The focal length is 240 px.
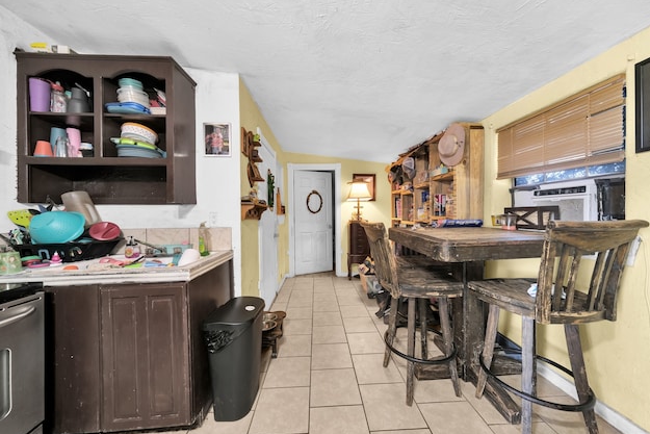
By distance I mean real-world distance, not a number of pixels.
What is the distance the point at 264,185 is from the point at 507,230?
7.85ft

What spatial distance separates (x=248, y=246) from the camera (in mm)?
2063

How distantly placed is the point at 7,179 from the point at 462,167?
11.3ft

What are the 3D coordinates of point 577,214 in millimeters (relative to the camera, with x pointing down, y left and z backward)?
(-15, -1723, -1651)

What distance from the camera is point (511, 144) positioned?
209 cm

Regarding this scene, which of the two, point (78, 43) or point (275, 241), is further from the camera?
point (275, 241)

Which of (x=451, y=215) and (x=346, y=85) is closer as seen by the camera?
(x=346, y=85)

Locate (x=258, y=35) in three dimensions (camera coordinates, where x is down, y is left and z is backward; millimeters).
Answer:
(-1060, 391, -1410)

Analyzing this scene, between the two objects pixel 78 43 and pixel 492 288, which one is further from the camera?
pixel 78 43

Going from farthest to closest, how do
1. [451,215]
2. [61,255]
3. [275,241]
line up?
[275,241] → [451,215] → [61,255]

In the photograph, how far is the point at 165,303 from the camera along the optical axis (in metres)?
1.23

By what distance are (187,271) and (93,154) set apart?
3.75 ft

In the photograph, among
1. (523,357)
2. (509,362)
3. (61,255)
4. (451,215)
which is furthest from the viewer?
(451,215)

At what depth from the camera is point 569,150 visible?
163cm

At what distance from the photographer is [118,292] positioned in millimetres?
1213

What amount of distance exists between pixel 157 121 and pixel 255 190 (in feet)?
2.78

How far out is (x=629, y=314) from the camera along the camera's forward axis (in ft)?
4.26

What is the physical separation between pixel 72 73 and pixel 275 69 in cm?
129

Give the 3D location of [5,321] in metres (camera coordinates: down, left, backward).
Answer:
(0.42, 1.30, -0.98)

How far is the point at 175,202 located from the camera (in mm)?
1555

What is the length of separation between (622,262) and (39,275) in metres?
2.76

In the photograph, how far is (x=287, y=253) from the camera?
4.36 m

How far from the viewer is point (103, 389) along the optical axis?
1222 millimetres
